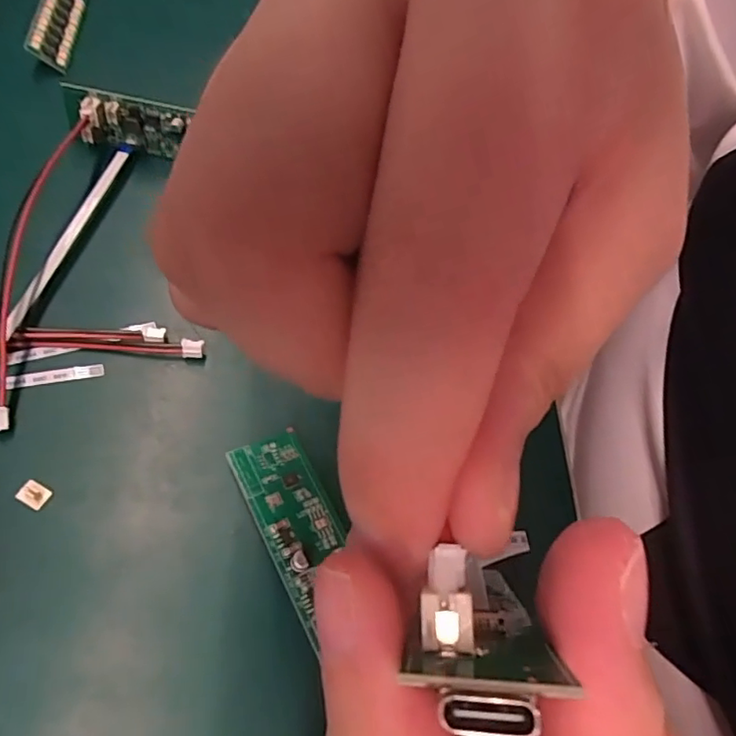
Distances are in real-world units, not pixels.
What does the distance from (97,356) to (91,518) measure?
0.054m

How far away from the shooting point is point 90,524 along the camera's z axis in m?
0.154

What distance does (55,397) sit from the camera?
6.71 inches

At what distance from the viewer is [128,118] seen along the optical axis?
8.46 inches

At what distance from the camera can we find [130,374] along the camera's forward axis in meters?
0.179

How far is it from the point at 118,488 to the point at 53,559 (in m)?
0.024

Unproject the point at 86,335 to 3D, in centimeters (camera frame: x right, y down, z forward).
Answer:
(-9.2, -1.1, 17.9)

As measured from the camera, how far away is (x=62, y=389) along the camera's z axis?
0.172m

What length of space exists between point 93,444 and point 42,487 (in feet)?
0.058

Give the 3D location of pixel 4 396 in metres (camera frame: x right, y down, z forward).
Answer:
(-0.111, 0.009, 0.167)

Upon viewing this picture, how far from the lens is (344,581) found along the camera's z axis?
0.063 metres

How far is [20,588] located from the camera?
0.142 m

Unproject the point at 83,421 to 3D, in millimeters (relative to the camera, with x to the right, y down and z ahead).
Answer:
(-87, 16, 168)

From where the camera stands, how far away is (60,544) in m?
0.150

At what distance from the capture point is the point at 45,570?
14.6 centimetres

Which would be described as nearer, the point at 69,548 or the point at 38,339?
the point at 69,548

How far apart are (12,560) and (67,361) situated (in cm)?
6.2

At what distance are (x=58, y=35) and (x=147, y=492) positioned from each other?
0.716 feet
